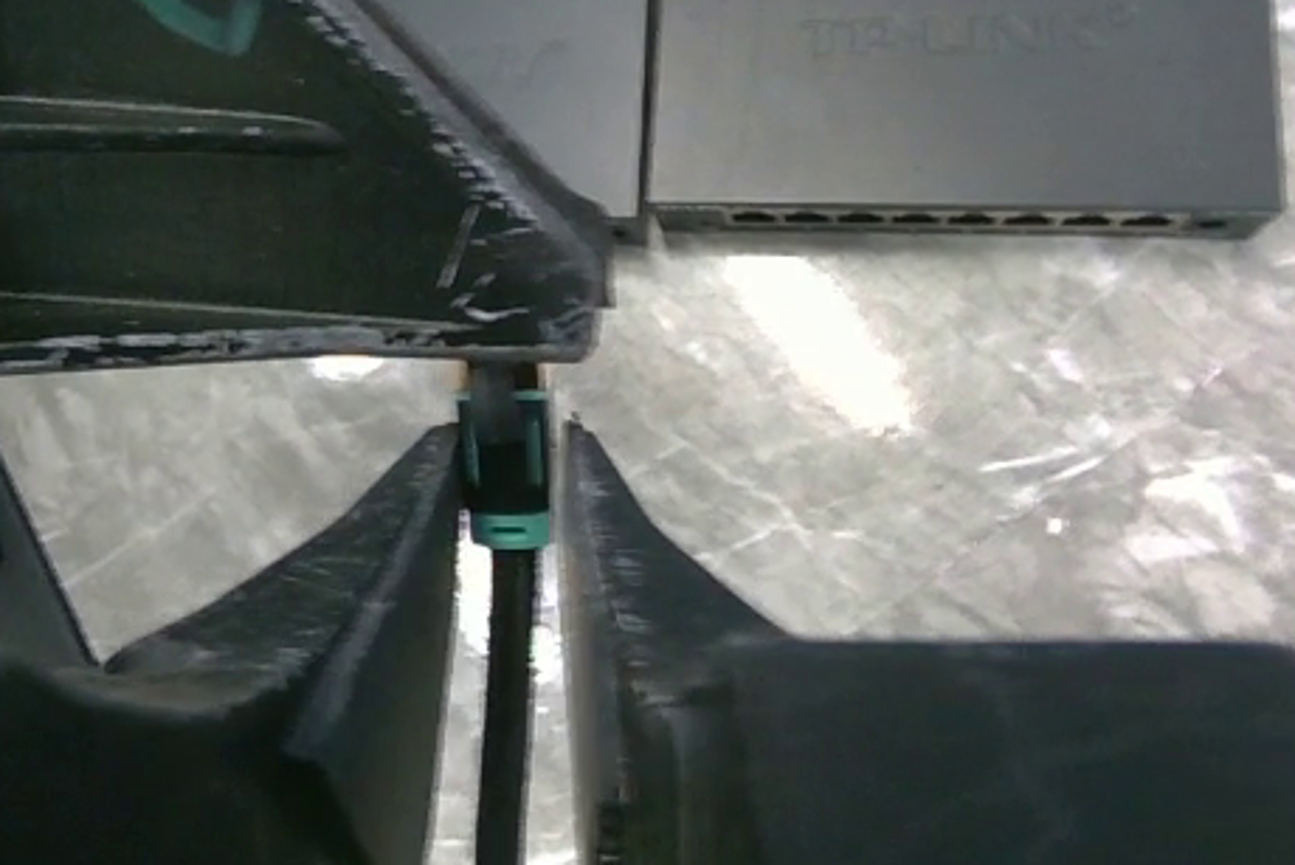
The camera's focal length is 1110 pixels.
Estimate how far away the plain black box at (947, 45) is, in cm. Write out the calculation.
Actual size: about 15.7 cm
Edge pixels: (660, 45), (1271, 45)
Size in the image = 1271 - 660 = 611 px
Depth = focal length * actual size / size in the image = 1110 * 15.7 / 611 = 28.5 cm
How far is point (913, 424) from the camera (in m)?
0.30
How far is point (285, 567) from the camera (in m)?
0.10
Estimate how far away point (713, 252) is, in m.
0.33
